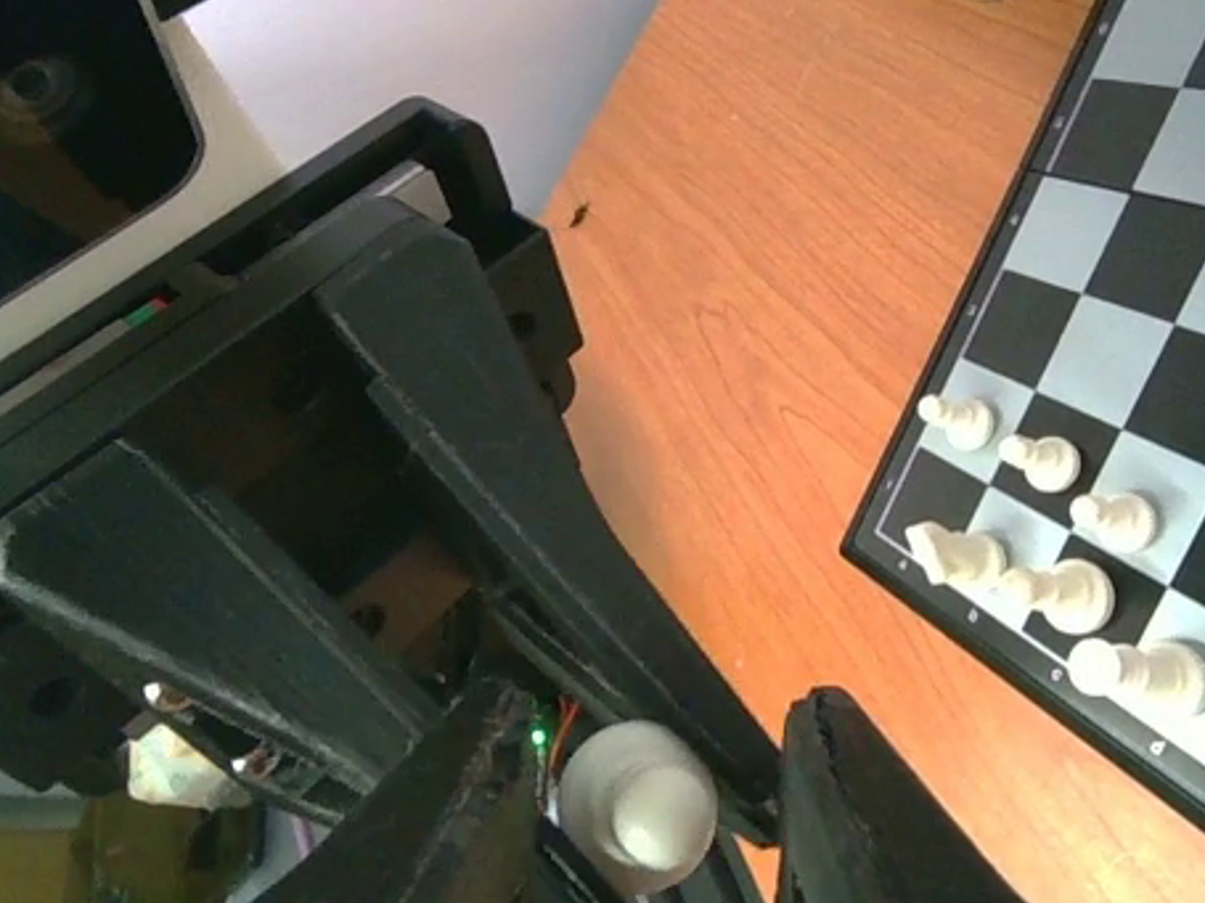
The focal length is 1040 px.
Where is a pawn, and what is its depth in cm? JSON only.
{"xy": [644, 806], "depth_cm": 9.1}
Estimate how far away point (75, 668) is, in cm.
13.3
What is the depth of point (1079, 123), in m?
0.321
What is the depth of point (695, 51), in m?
0.554
